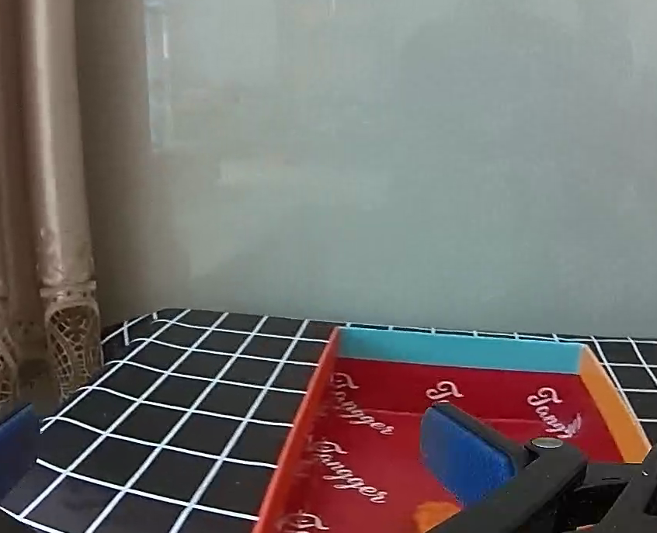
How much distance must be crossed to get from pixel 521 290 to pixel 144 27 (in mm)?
467

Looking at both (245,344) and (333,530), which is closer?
(333,530)

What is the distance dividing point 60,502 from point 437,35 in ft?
1.595

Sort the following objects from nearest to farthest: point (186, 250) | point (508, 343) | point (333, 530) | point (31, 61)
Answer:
point (333, 530) < point (508, 343) < point (31, 61) < point (186, 250)

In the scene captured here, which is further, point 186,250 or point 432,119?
point 186,250

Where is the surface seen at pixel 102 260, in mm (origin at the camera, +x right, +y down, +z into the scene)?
(-255, -7, 622)

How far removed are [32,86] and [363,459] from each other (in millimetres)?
453

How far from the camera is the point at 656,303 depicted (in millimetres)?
531

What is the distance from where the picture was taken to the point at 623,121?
0.498 m

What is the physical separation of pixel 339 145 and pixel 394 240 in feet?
0.348

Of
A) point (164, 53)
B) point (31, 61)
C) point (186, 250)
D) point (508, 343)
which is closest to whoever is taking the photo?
point (508, 343)

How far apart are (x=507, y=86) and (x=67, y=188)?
0.437 meters

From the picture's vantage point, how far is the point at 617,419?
0.906 ft

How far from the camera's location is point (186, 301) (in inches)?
24.25

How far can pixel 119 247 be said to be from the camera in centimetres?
61.5

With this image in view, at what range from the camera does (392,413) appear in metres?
0.376

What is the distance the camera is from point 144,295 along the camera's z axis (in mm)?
623

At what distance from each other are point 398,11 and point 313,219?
22.0 cm

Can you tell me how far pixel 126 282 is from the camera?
0.624 m

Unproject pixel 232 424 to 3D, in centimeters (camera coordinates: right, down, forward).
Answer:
(-6.0, 10.2, 36.0)

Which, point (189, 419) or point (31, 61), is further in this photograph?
point (31, 61)

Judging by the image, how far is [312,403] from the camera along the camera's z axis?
11.63 inches

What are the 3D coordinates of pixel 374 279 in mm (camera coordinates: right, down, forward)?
(46, 13, 577)
